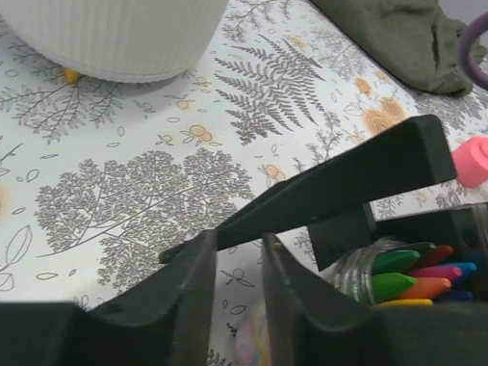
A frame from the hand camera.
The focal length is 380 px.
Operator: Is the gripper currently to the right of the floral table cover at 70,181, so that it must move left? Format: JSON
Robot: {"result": true}
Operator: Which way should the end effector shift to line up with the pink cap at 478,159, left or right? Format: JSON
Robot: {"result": "right"}
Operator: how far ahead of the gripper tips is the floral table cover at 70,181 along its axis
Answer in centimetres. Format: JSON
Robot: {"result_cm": 5.6}
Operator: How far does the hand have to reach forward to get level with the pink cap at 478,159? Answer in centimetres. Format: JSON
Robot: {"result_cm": 16.9}
